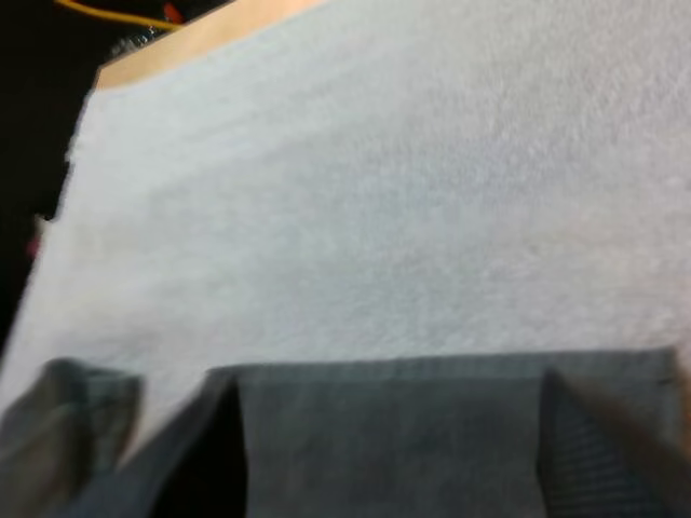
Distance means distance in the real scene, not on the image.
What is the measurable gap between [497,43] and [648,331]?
22.2 centimetres

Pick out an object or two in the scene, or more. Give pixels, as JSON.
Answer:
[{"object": "crumpled towel", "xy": [64, 421]}]

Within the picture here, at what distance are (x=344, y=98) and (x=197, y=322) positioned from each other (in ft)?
0.703

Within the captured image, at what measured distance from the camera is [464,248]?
396mm

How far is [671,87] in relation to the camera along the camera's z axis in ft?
1.150

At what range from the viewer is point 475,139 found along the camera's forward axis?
421 mm

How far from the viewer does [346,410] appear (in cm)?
40.0

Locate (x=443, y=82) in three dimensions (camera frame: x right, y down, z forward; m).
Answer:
(0.062, -0.129, 0.456)

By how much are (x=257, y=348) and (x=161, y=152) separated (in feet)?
0.942

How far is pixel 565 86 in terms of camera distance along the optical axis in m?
0.392

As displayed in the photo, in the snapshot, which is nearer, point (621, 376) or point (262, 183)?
point (621, 376)

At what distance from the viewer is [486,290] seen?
1.232 ft

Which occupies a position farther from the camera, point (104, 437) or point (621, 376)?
point (104, 437)

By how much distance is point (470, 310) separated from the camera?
37.7cm

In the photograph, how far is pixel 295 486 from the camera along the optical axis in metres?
0.403

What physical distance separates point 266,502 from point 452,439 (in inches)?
5.40

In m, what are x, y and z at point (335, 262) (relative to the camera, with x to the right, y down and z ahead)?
(-0.013, -0.005, 0.461)

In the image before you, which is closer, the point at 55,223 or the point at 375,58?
the point at 375,58
